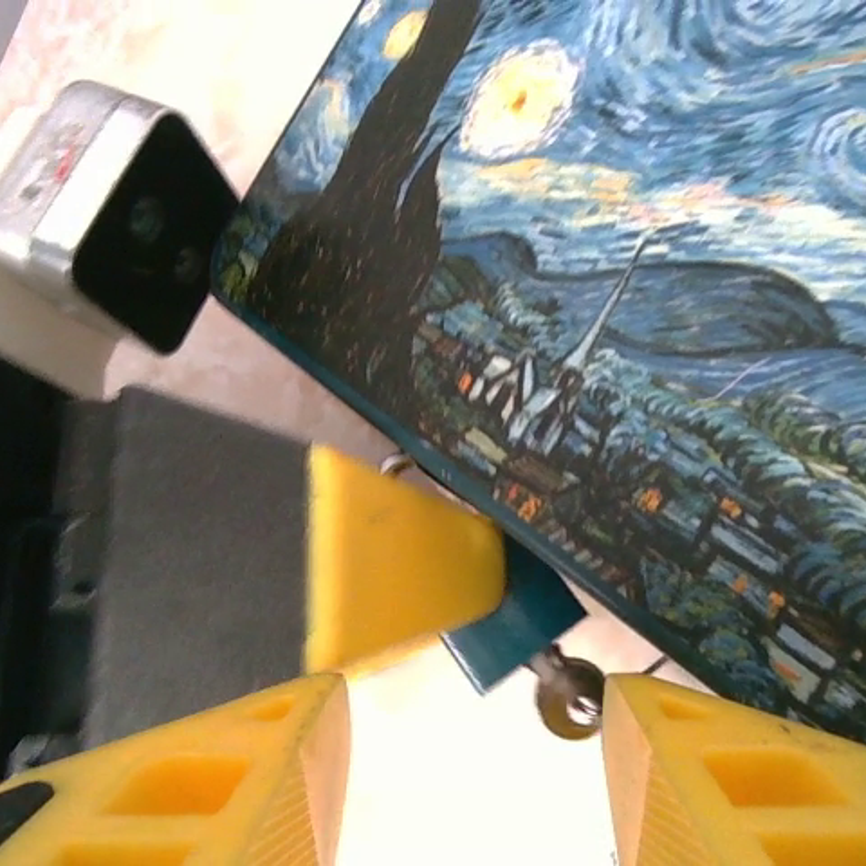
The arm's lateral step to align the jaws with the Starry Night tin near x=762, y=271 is 0.035 m to the right.
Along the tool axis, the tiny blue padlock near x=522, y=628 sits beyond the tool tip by 0.031 m.
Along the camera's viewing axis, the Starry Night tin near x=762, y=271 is 0.086 m out.
